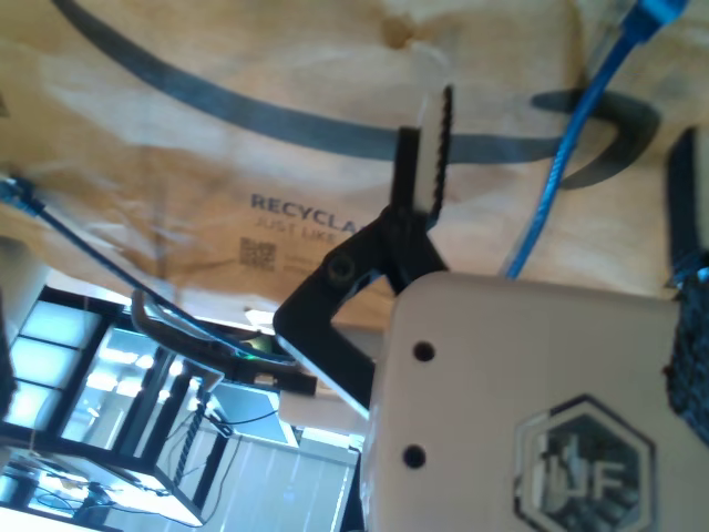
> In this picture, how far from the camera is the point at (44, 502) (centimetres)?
222.8 centimeters
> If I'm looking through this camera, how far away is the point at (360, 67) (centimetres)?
28.6 centimeters
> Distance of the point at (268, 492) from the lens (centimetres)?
358.6 centimeters
